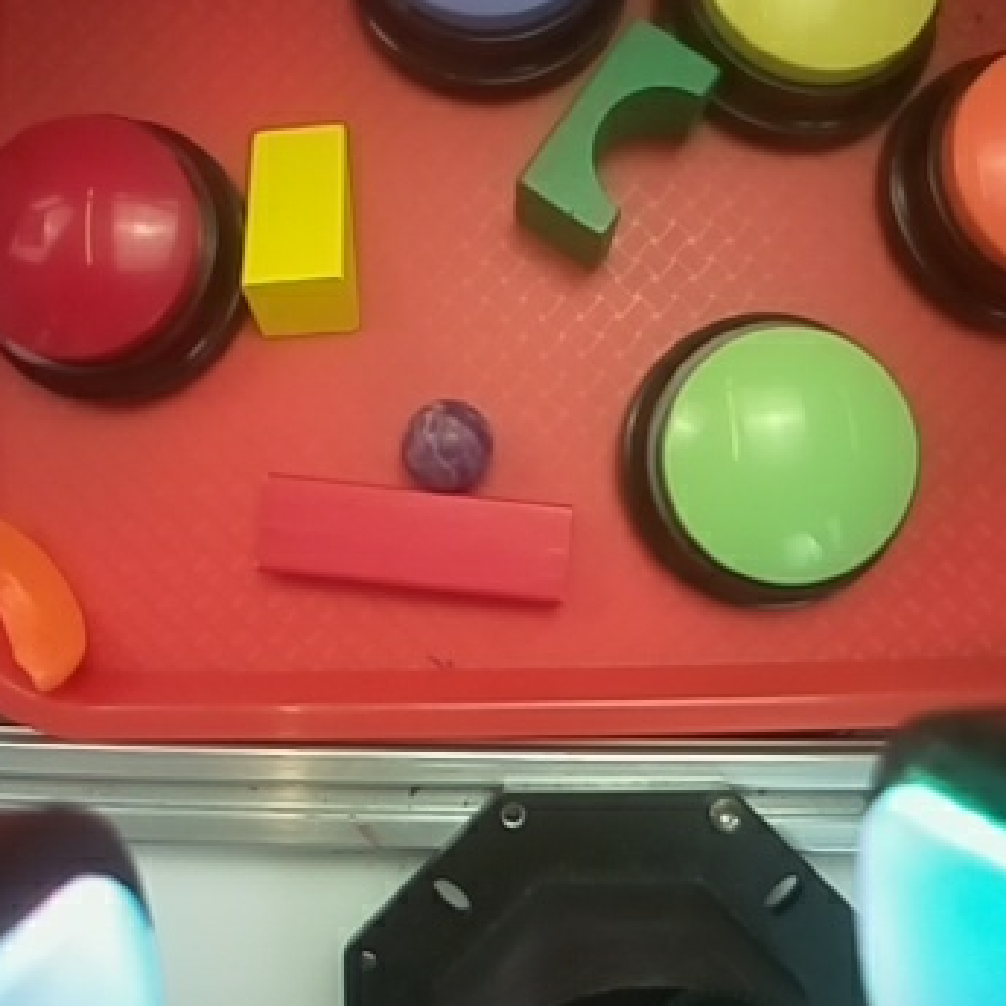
### width of the small glossy purple ball more than 0.04 metres?
A) No
B) Yes
A

### The spot occupied by the small glossy purple ball at (447, 444) is where the long red block at (418, 537) needs to end up; what move in the camera's left/right, up/down and forward/back directions gets it there?
A) 0.01 metres to the right / 0.03 metres down / 0.01 metres back
B) 0.01 metres to the right / 0.03 metres up / 0.01 metres back
B

### Check this for me: is the long red block at (418, 537) wider than 0.064 metres?
A) Yes
B) No
B

